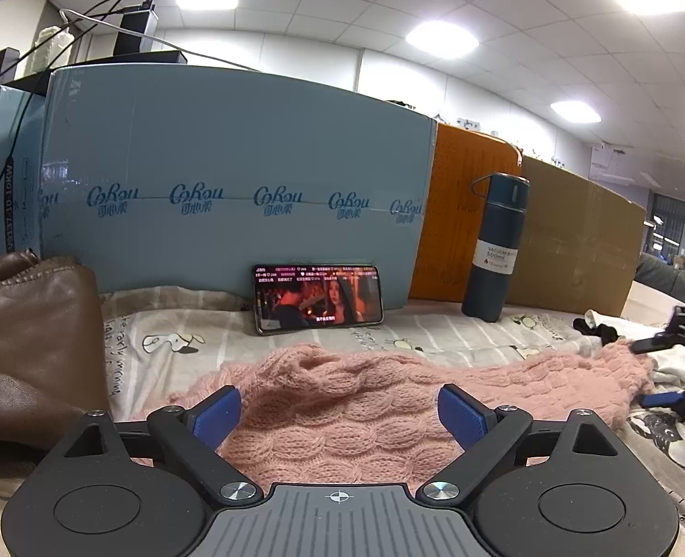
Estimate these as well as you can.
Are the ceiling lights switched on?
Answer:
Yes, they are on.
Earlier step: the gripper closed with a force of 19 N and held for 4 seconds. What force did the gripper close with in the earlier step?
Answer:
19 N
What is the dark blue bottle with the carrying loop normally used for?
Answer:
It is used for carrying drinks and keeping them hot or cold.
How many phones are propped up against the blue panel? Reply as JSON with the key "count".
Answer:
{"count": 1}
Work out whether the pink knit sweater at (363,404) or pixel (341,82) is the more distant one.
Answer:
Pixel (341,82).
